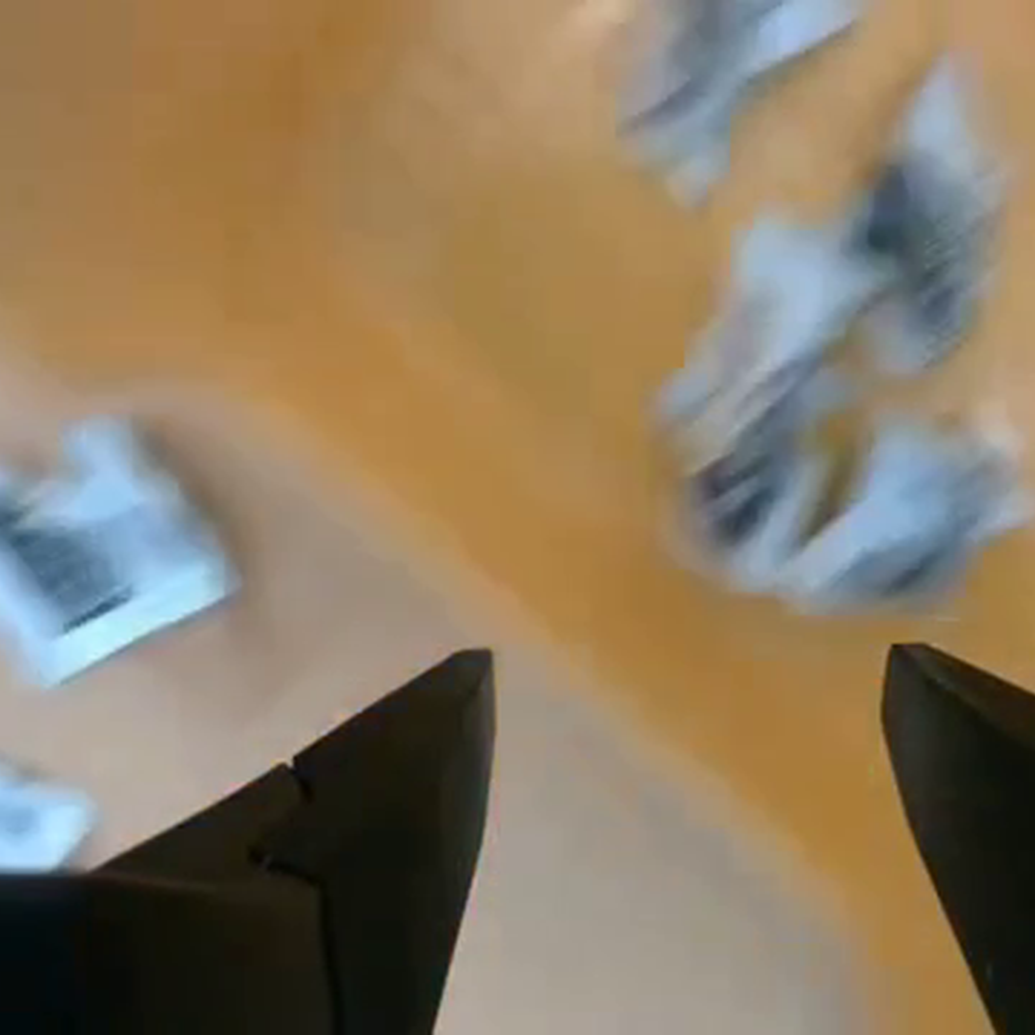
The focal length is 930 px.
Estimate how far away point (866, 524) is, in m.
0.18
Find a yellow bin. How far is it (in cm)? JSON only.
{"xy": [294, 202], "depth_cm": 16.7}
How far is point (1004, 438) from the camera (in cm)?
18.0
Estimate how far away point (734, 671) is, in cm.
19.5
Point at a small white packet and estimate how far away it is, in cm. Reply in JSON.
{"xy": [79, 550], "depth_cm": 18.4}
